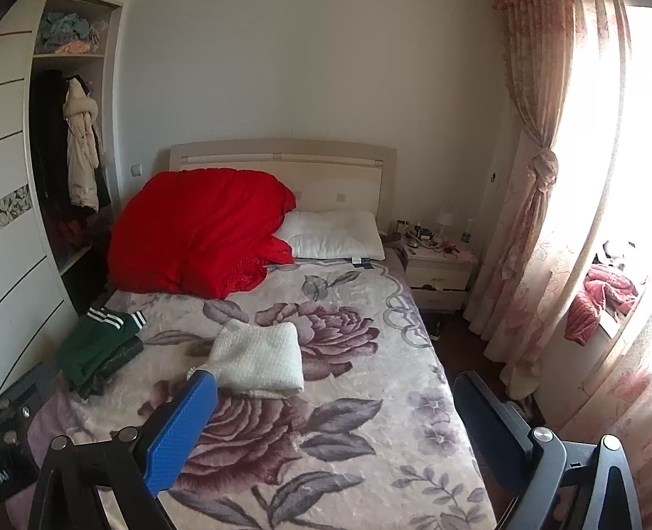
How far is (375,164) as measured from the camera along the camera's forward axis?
1652 millimetres

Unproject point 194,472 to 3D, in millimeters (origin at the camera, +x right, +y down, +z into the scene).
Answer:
(-381, 570, 583)

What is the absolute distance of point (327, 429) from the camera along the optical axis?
757mm

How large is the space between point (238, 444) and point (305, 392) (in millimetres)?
285

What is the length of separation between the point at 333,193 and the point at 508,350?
141.9cm

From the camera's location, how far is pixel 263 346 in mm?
918

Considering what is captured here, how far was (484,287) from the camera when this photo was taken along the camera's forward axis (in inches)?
63.00

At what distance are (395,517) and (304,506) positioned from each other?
0.242 meters

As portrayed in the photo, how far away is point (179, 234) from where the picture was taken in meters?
1.331

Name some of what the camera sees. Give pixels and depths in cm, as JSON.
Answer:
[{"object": "folded white knit garment", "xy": [259, 356], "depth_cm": 87.8}, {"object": "bed", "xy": [337, 487], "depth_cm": 58.9}]

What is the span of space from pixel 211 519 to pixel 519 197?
1.837m

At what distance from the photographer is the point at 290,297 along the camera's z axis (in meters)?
1.277

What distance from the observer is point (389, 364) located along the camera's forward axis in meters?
0.967

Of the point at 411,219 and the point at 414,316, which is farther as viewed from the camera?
the point at 411,219

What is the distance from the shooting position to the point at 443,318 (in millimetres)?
1854

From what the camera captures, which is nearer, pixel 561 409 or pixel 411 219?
pixel 561 409

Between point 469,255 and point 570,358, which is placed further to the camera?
point 469,255

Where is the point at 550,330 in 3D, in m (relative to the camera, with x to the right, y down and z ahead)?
(1.068, 0.283, 1.025)
